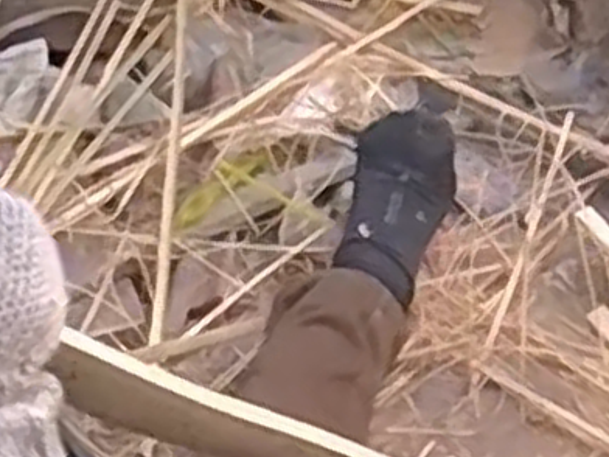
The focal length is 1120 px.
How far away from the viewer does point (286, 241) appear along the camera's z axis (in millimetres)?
1063

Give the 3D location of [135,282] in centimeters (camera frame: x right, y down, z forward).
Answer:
(-15.5, 4.9, 103.5)

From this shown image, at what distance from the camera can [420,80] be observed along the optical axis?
121.3 cm

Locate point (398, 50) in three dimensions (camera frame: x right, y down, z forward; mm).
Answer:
(103, -195, 1242)

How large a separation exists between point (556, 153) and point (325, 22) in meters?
0.35

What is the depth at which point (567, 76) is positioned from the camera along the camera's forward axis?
1266 millimetres

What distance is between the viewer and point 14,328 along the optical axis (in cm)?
22.0

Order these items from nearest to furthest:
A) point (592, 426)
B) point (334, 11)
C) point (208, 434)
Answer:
point (208, 434)
point (592, 426)
point (334, 11)

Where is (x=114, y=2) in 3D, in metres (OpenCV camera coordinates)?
(-0.200, -0.238, 1.195)

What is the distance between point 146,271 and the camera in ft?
3.32

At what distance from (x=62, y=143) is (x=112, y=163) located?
0.170 feet

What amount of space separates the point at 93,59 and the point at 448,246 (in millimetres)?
404

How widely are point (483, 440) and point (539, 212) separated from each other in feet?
0.74

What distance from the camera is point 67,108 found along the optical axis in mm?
1089

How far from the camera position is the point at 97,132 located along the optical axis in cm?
105.9

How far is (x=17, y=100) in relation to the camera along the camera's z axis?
1.10m

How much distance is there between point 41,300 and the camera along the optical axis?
0.22 meters

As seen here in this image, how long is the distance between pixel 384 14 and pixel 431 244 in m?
0.36

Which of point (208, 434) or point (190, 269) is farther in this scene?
point (190, 269)

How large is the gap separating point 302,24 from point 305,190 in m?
0.28

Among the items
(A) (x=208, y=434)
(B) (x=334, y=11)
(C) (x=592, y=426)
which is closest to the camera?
(A) (x=208, y=434)

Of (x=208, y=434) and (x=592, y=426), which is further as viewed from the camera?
(x=592, y=426)
